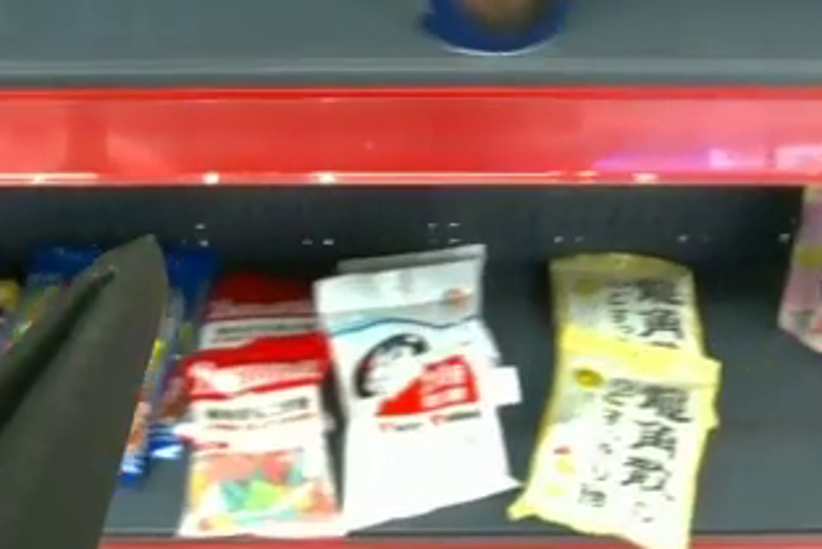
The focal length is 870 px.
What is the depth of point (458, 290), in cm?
76.2
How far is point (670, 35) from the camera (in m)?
0.37
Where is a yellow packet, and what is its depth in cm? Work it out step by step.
Location: (628, 413)
Edges: (544, 421), (699, 461)
Size in pixels = sqrt((699 - 544)^2 + (461 - 421)^2) = 160 px
Actual size: about 12.5 cm
Depth = focal length * actual size / size in pixels = 870 * 12.5 / 160 = 68.0 cm
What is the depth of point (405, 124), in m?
0.36
